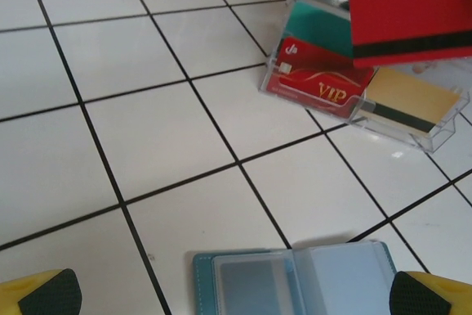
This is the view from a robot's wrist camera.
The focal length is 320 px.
1. how far to the red credit card at (x=423, y=17) from the fingertips
Tell me briefly.
Something like 20.3 centimeters.
2. How far is it, along the gripper's heading, from the fingertips to the red VIP card at (x=312, y=76)? Tell me briefly.
It's 25.1 centimeters.
3. As seen by the hand camera, should the hand move up or down to line up on the red VIP card at (x=312, y=76)? Tell me briefly.
It's up.
4. The gripper needs to line up with the red VIP card at (x=312, y=76); what side-to-side move does that take? Tell me briefly.
7.6 centimeters to the right.
